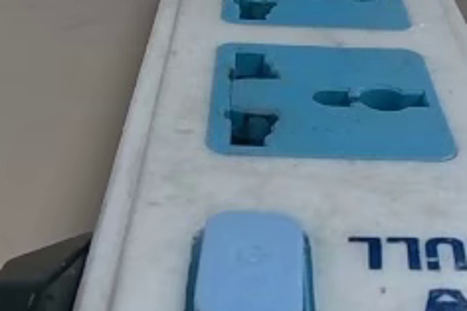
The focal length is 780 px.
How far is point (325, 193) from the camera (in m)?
0.095
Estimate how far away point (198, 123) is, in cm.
10.8
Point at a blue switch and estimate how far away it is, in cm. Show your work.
Position in the image: (252, 288)
Endpoints: (193, 281), (308, 287)
Size in the image = √((308 − 193)² + (287 − 281)²) = 115 px
Actual size ≈ 1.1 cm
Depth = focal length × actual size / size in the image = 780 × 1.1 / 115 = 7.5 cm
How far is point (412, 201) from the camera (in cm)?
9.3
